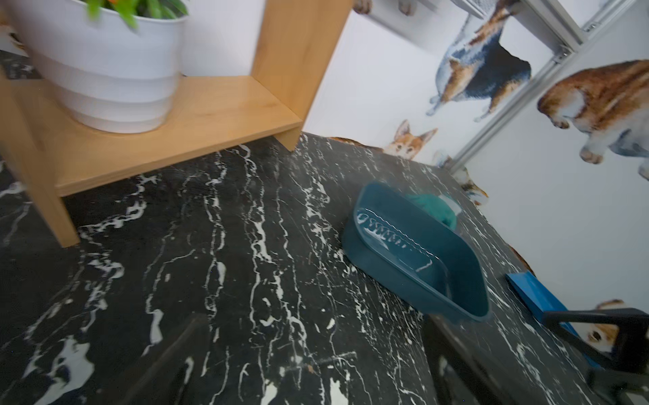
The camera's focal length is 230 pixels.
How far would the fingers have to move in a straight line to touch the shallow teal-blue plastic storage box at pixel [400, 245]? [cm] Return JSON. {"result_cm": 36.9}
